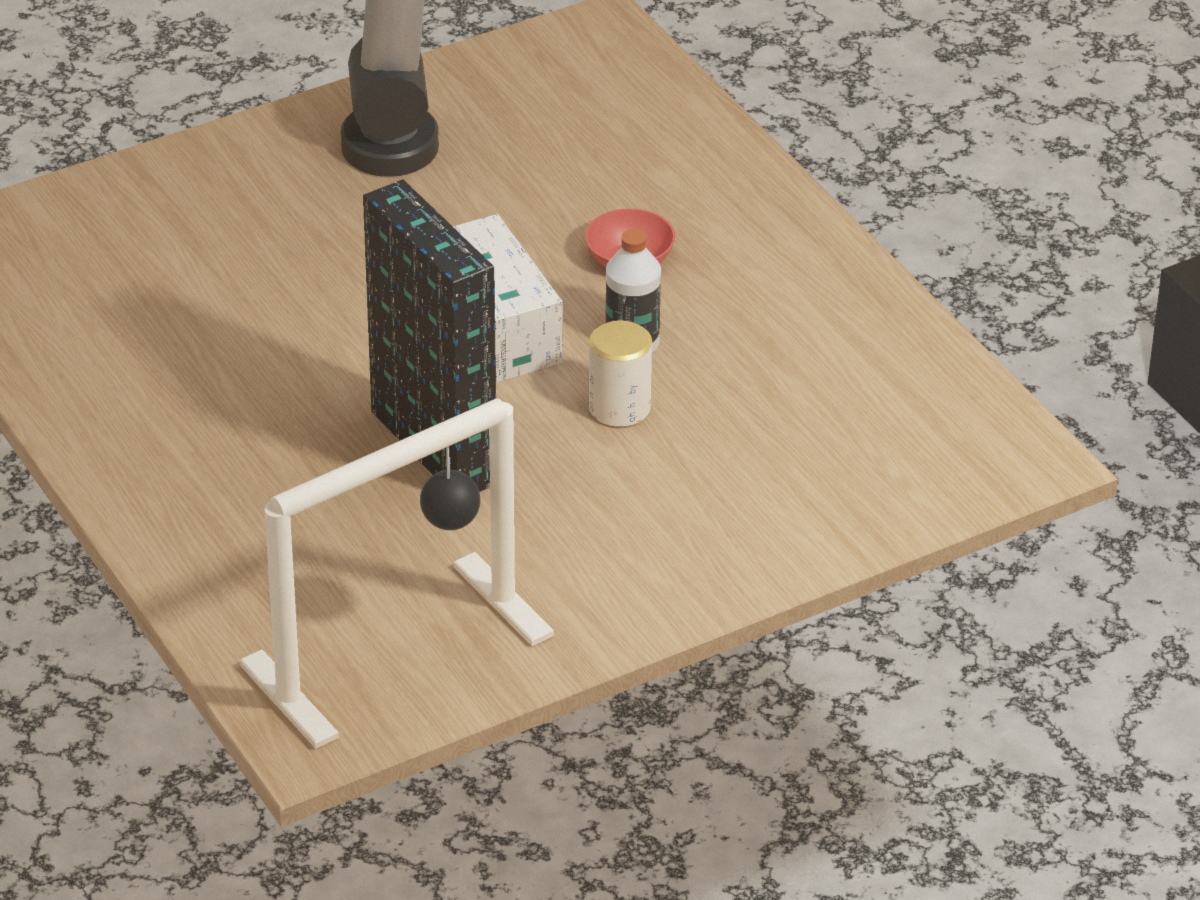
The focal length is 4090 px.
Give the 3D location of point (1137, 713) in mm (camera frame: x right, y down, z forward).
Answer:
(768, 377, 5842)

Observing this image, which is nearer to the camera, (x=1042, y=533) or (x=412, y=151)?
(x=412, y=151)

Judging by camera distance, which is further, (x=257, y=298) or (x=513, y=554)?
(x=257, y=298)

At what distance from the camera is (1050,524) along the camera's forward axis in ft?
20.166

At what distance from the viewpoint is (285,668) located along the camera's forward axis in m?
4.466

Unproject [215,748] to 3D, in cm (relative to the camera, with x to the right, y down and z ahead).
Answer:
(-54.4, 42.2, 577.6)

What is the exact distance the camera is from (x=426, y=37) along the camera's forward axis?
279.28 inches

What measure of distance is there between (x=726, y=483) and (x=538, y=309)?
1.043 feet

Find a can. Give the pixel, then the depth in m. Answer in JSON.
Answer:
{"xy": [620, 373], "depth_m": 4.816}

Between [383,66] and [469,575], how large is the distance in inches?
32.05

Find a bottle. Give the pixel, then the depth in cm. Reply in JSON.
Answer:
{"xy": [634, 285], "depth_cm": 490.1}

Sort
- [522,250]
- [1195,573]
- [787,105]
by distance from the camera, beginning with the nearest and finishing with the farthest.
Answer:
[522,250] → [1195,573] → [787,105]

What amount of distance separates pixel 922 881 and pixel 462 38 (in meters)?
2.102

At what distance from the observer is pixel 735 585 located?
4667 mm

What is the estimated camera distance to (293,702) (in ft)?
14.767

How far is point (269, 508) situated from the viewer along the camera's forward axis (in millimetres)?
4330

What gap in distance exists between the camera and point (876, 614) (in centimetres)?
599.5

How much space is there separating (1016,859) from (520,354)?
1182 mm

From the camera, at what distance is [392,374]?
4798 mm
